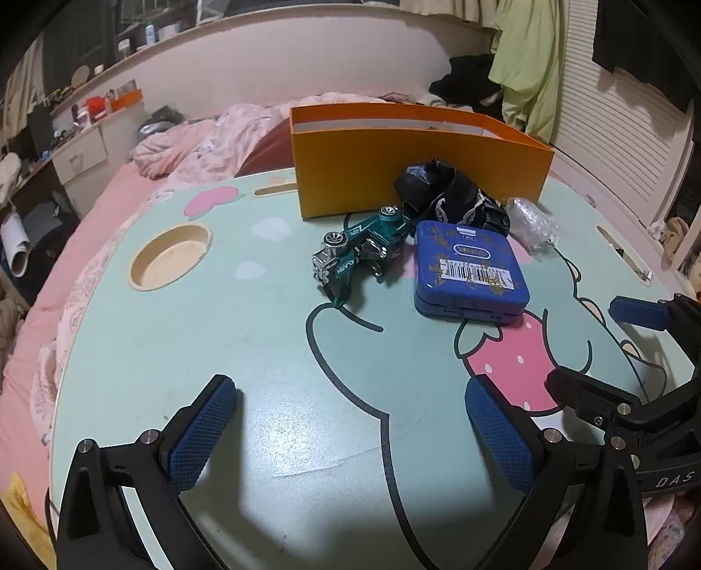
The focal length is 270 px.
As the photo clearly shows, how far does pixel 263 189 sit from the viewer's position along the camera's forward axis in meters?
0.24

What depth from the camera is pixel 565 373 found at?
9.5 centimetres

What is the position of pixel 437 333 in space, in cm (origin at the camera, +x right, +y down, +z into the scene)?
(4.3, 2.4, 13.0)

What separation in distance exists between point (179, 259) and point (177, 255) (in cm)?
1.0

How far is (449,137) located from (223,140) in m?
0.65

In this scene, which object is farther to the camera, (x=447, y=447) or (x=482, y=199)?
(x=482, y=199)

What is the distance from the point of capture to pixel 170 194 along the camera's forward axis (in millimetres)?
439

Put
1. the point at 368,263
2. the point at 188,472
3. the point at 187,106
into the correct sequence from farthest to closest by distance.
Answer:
1. the point at 187,106
2. the point at 368,263
3. the point at 188,472

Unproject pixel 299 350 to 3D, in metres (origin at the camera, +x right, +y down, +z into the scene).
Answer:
(-0.024, 0.030, 0.125)

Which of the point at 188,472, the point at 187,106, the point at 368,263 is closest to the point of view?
the point at 188,472

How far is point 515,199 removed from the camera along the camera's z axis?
0.18 metres

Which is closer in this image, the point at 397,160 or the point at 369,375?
the point at 369,375

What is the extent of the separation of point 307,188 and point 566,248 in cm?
22.1

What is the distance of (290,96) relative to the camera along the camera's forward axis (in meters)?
1.09

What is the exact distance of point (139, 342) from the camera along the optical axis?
12.4cm

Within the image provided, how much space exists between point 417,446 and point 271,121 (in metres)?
0.62

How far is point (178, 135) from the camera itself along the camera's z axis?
0.77 metres

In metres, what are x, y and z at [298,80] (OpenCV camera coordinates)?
(-0.249, -0.990, 1.035)

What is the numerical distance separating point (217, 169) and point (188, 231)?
0.48 meters

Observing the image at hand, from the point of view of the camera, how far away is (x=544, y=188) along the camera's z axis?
265 mm

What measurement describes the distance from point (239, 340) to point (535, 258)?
8.14 inches

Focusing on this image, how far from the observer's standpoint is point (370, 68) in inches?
40.12

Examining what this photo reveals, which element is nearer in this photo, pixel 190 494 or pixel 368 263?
pixel 190 494
